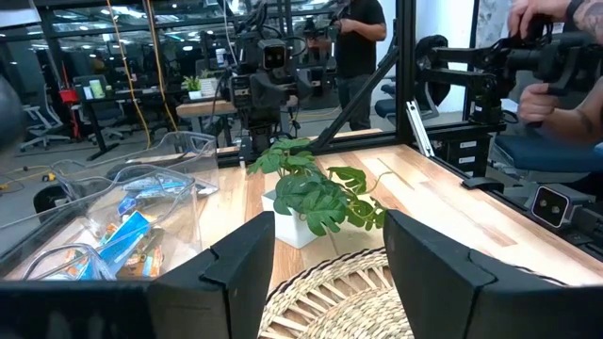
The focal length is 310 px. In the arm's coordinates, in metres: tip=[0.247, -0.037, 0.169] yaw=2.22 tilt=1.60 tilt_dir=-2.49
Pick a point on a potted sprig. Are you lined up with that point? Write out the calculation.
Potted sprig: at (313, 201)
Spot straight below the gripper: below the image
Offset right in the image ≈ -0.009 m
Offset up in the image ≈ 0.208 m
Image right, in the arm's axes = (cos(yaw), sin(yaw)) = (cos(2.22), sin(2.22)) = (-0.605, 0.797)
Image up, in the arm's axes = (-sin(yaw), cos(yaw)) = (-0.797, -0.605)
Move = offset right * image right + offset up * image up = -0.009 * (-0.605, 0.797) + 0.208 * (-0.797, -0.605) = (-0.160, -0.133) m
Target = tip + move = (0.247, -0.037) + (-0.160, -0.133) = (0.087, -0.170) m
Distance to move = sqrt((-0.160)^2 + (-0.133)^2) = 0.208 m
Lined up (within 0.02 m)? 0.208 >= 0.02, so no
